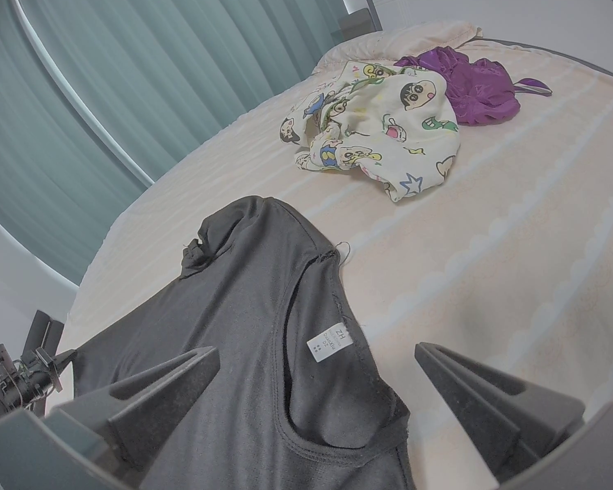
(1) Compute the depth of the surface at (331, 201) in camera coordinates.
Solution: Approximately 25.5 cm.
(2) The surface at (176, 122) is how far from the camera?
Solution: Looks like 113.4 cm.
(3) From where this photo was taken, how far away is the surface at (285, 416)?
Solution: 13.0 cm from the camera.
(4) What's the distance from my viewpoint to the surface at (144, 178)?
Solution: Roughly 126.7 cm.
